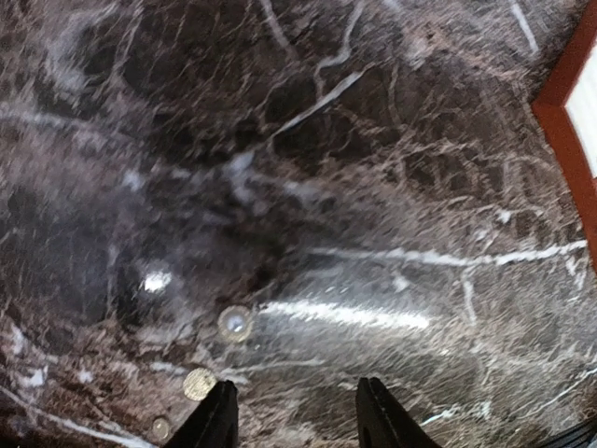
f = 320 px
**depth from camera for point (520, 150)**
approx. 14.0 cm

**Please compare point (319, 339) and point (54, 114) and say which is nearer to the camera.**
point (54, 114)

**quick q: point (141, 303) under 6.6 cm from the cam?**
no

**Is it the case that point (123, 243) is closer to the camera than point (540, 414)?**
yes

